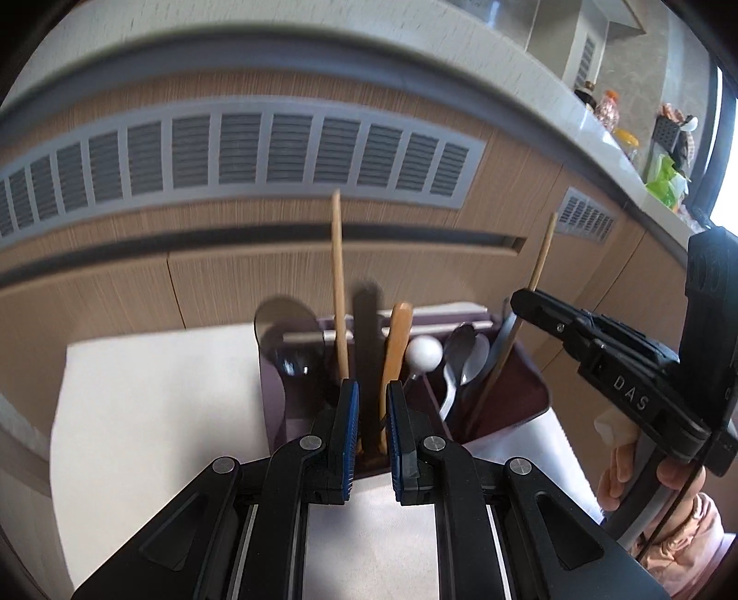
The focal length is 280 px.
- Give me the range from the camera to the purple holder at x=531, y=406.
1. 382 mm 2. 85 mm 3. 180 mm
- 3
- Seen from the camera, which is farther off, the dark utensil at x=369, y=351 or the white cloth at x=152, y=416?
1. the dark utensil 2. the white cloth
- 2
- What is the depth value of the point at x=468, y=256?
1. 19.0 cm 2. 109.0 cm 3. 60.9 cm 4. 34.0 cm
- 4
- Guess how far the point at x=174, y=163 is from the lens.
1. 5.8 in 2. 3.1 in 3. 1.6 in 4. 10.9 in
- 1
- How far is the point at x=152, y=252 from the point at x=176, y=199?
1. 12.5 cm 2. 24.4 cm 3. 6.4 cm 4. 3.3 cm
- 3
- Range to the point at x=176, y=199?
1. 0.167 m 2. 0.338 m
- 1
